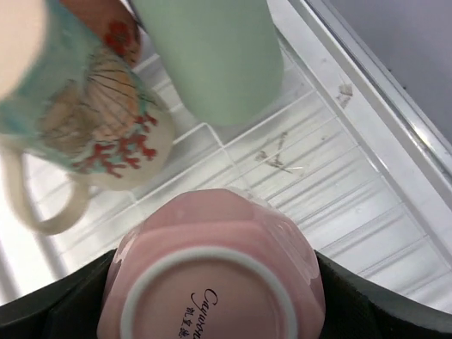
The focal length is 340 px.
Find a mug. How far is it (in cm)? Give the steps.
Location: (213, 313)
Edge pixels: (104, 301), (324, 301)
Size in pixels = 324 − 104 = 220 px
Real size ≈ 6.6 cm
Distance from the camera = focal length × real size ÷ size in pixels = 340 × 6.6 ÷ 220 = 10.2 cm
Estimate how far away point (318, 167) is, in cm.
29.4
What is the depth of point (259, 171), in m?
0.305
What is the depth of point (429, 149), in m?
0.277
